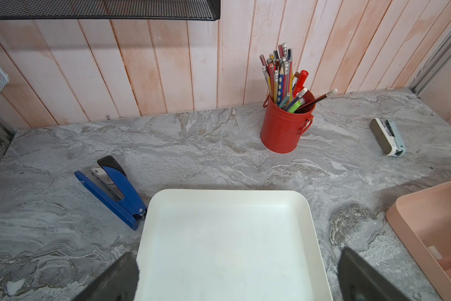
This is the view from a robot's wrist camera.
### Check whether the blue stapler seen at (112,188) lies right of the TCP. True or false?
false

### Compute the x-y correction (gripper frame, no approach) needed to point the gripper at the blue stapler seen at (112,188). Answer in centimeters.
left by 21.8; down by 14.1

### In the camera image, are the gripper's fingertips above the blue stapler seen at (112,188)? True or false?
false

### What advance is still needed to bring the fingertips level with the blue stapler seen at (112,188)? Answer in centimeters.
22.2

